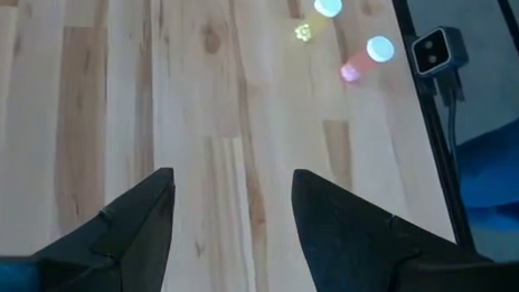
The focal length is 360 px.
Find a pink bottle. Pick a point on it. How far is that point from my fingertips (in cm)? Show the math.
Where the fingertips would meet: at (240, 187), depth ≈ 11.0 cm
Pink bottle: at (379, 52), depth ≈ 36.4 cm
Forward = object depth - fingertip depth = 36.4 - 11.0 = 25.4 cm
Right of the fingertips ≈ 16.4 cm
Down from the fingertips ≈ -9.2 cm
Straight-line distance = sqrt(forward^2 + right^2 + down^2) = sqrt(25.4^2 + 16.4^2 + (-9.2)^2) = 31.6 cm
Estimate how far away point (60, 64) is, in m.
0.35
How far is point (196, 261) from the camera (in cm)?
32.5
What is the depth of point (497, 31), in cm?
170.4
